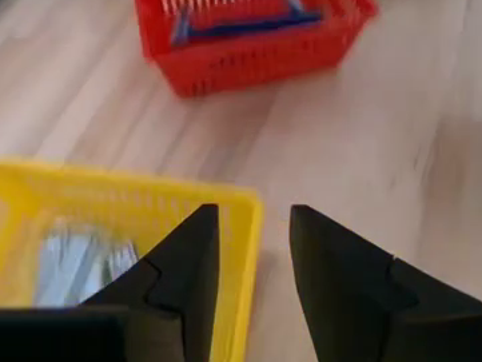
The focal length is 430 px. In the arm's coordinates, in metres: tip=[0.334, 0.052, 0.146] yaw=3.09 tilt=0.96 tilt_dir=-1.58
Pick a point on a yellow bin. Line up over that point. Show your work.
Yellow bin: at (31, 193)
Spot straight below the gripper: (253, 322)
Offset right in the picture ≈ -0.124 m
Offset up in the picture ≈ 0.076 m
Picture right, in the arm's axes = (cos(yaw), sin(yaw)) = (cos(3.09), sin(3.09)) = (-0.999, 0.052)
Picture up, in the arm's axes = (-sin(yaw), cos(yaw)) = (-0.052, -0.999)
Move = offset right × picture right + offset up × picture up = -0.124 × (-0.999, 0.052) + 0.076 × (-0.052, -0.999) = (0.120, -0.082) m
Goal = tip + move = (0.334, 0.052) + (0.120, -0.082) = (0.454, -0.030) m
Length of the move = √(0.120² + (-0.082)²) = 0.145 m
Already lined up (within 0.02 m)? 0.145 ≥ 0.02, so no
